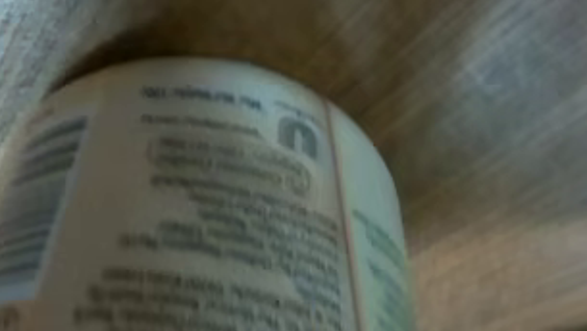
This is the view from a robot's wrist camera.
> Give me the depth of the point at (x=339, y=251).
7.3 cm
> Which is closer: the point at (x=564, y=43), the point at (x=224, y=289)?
the point at (x=224, y=289)
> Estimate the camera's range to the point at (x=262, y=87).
8.7 cm
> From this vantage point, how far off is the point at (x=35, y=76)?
9.5 cm
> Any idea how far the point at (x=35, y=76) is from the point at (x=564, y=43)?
7.7 cm
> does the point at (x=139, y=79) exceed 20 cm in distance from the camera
nope
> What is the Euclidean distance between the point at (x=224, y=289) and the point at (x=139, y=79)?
3.8 cm
